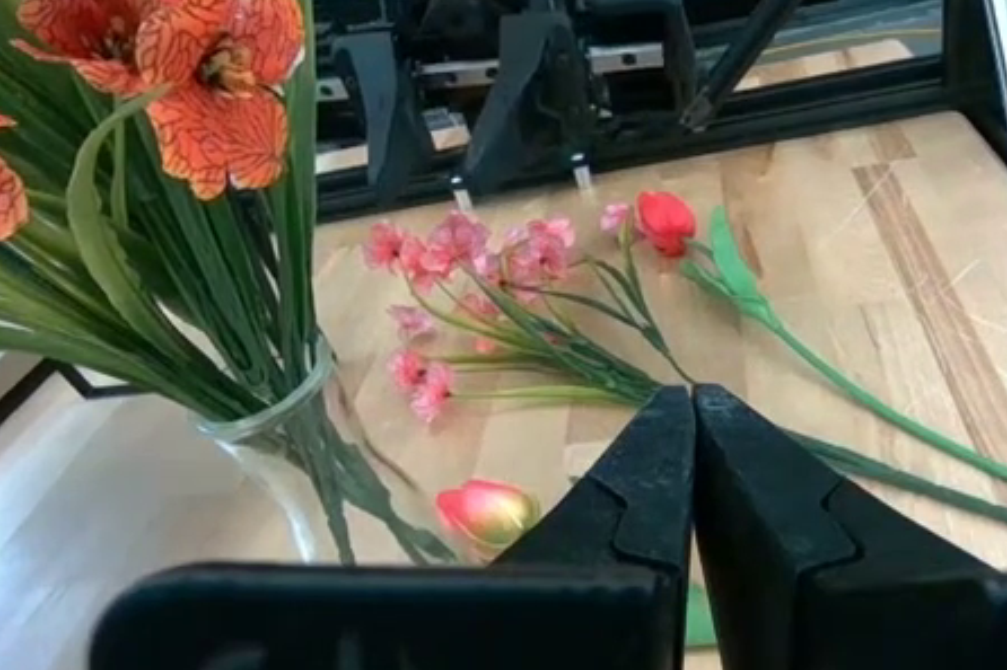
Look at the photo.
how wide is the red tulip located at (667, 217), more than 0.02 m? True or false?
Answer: True
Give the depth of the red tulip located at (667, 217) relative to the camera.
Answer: Approximately 0.478 m
